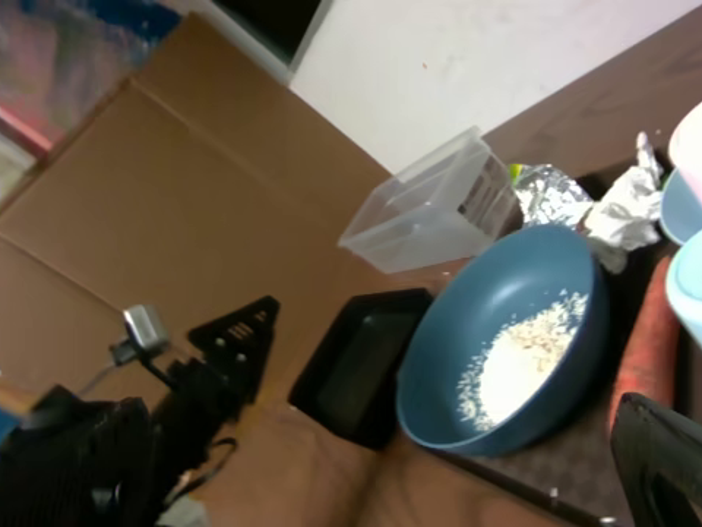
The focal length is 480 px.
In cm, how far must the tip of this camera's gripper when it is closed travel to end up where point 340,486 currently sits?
45.7

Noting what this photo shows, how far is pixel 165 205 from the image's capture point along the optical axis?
0.970 m

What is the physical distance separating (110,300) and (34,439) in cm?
62.9

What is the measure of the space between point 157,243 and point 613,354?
86.0 cm

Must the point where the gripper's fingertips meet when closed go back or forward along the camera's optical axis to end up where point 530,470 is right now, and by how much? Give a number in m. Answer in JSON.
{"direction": "forward", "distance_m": 0.212}

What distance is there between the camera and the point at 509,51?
2.265 ft

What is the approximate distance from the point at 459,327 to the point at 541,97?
457mm

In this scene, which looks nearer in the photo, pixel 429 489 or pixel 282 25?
pixel 429 489

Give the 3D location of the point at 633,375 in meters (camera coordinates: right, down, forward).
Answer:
(0.157, 0.062, 0.255)

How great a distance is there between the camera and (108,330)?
2.968ft

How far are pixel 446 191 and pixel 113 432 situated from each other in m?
0.482

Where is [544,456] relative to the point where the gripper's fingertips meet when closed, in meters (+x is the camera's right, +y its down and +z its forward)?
(0.122, 0.091, 0.208)

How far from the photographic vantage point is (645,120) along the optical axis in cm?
45.1

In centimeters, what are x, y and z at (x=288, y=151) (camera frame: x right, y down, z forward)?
(-13.9, -25.3, 108.1)

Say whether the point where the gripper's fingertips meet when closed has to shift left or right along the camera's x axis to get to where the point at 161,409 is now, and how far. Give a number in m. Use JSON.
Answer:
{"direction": "left", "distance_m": 0.154}

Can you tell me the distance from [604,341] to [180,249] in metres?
0.841

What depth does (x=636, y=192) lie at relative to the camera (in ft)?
1.148

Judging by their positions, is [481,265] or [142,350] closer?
[142,350]

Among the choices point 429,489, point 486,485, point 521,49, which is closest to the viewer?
point 486,485

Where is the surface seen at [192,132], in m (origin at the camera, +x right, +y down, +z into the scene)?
(-0.333, -0.276, 1.010)

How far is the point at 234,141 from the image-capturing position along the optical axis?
1040mm

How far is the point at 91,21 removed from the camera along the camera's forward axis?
97.0 cm

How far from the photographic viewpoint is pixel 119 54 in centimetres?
98.2

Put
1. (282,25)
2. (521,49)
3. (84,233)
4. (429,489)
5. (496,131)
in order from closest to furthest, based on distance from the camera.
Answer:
(429,489)
(521,49)
(496,131)
(84,233)
(282,25)

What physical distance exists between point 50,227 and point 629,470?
101.8 cm

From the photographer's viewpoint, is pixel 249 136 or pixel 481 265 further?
pixel 249 136

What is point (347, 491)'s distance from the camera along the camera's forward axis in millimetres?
489
